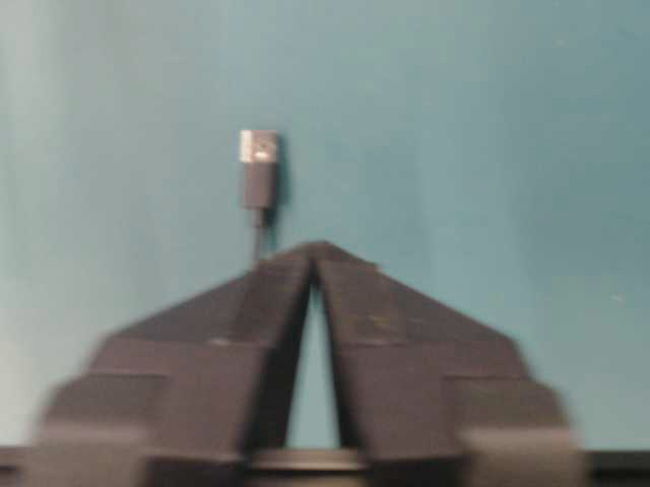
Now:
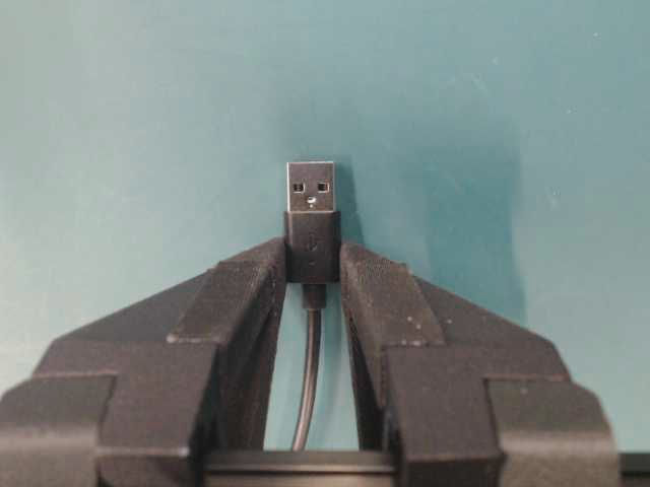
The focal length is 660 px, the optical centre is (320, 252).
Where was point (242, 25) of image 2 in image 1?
[210, 54]
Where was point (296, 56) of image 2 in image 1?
[240, 70]
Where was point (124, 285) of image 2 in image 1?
[126, 209]
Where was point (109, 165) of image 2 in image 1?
[124, 134]
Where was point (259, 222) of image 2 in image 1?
[214, 168]
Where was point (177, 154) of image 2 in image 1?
[166, 127]
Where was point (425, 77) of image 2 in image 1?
[315, 82]
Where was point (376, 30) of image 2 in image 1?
[287, 56]
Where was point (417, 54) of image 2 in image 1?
[311, 69]
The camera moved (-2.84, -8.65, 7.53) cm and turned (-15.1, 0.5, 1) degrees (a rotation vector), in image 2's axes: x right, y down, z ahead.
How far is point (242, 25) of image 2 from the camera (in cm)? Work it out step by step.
In image 1: (210, 54)
Lens distortion: small
With the camera's turn undone = (210, 54) rotated by (15.1, -0.5, -1) degrees = (184, -155)
Parallax in y = -155 - 25 = -180 px
Pixels from centre = -155 - 252 = -407 px
Depth = (focal length * move down - pixels from centre * move ahead) / parallax = (660 * (-8.65) - (-407) * 7.53) / (-180) = (-5709 - (-3064.71)) / (-180) = -2644.29 / (-180) = 14.7 cm
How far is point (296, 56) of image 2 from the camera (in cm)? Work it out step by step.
In image 1: (240, 70)
Lens distortion: small
With the camera's turn undone = (240, 70) rotated by (15.1, -0.5, -1) degrees = (219, -136)
Parallax in y = -136 - 56 = -192 px
Pixels from centre = -136 - 252 = -388 px
Depth = (focal length * move down - pixels from centre * move ahead) / parallax = (660 * (-8.65) - (-388) * 7.53) / (-192) = (-5709 - (-2921.64)) / (-192) = -2787.36 / (-192) = 14.5 cm
